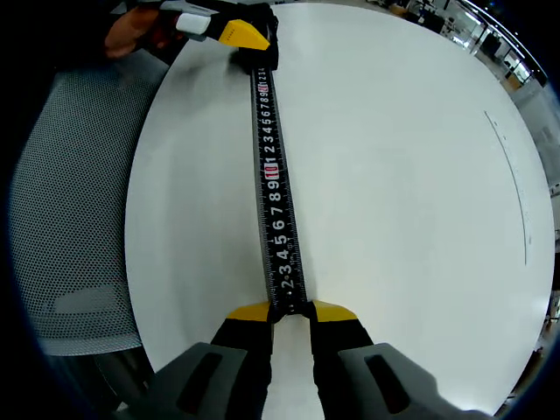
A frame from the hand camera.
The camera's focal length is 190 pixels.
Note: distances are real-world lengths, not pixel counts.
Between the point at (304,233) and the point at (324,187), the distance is 4 centimetres.
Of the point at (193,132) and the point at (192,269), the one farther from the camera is the point at (193,132).
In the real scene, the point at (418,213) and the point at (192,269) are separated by 19 centimetres, point to point.
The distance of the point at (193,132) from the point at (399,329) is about 27 centimetres.
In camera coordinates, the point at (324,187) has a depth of 14 centimetres.
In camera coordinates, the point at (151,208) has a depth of 15 centimetres.
